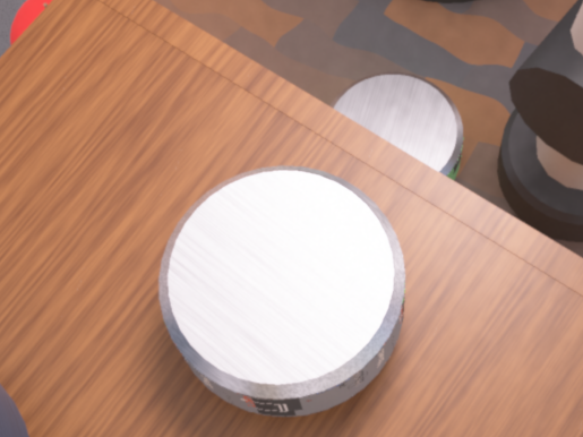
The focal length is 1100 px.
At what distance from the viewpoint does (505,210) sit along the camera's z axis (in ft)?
2.185

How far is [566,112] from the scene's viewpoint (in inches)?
21.29

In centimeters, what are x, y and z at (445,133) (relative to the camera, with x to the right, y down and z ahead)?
(9.1, -5.1, 65.1)

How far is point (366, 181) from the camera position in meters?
0.422

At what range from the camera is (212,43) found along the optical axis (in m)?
0.451

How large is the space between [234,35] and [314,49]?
0.054 m

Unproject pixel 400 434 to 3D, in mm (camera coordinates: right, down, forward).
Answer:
(38, 76, 383)

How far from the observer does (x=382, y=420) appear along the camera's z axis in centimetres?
38.6

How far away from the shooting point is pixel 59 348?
406mm

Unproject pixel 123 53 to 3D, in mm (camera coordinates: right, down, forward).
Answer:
(-69, -68, 453)

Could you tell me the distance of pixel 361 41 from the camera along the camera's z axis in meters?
0.720

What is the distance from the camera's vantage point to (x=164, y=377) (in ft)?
1.307

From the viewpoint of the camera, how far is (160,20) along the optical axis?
0.457 meters
